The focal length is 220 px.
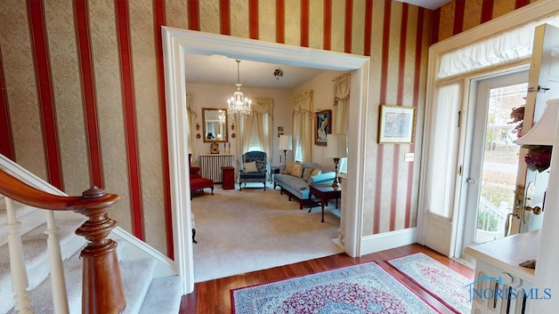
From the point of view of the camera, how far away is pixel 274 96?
6746mm

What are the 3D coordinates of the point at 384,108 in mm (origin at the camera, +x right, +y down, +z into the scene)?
(1199, -545, 2503)

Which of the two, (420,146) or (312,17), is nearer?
(312,17)

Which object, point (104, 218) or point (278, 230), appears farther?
point (278, 230)

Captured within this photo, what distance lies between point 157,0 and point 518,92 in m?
3.30

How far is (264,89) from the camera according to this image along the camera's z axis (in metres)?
6.61

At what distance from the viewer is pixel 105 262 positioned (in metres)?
0.75

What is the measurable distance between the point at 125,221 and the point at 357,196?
2294mm

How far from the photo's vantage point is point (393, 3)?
2411mm

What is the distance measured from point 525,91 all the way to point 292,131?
522cm

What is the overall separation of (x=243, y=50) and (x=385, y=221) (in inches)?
98.7

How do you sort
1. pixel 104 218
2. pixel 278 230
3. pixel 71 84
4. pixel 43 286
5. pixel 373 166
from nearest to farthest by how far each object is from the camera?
1. pixel 104 218
2. pixel 43 286
3. pixel 71 84
4. pixel 373 166
5. pixel 278 230

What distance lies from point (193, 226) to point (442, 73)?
3.61 m

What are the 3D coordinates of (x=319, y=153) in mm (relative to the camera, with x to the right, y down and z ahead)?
(960, -83, 5321)

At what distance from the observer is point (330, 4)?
2.16 metres

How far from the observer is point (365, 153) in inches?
98.4

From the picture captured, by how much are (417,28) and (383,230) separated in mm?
2434

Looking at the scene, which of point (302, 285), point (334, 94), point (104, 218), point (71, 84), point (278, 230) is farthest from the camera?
point (334, 94)

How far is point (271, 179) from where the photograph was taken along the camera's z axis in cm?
682

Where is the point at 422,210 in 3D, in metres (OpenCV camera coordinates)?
(1.84, 0.69, 2.83)

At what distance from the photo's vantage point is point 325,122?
4.98 meters

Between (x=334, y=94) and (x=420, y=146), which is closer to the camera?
(x=420, y=146)

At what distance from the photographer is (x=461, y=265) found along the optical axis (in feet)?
7.91
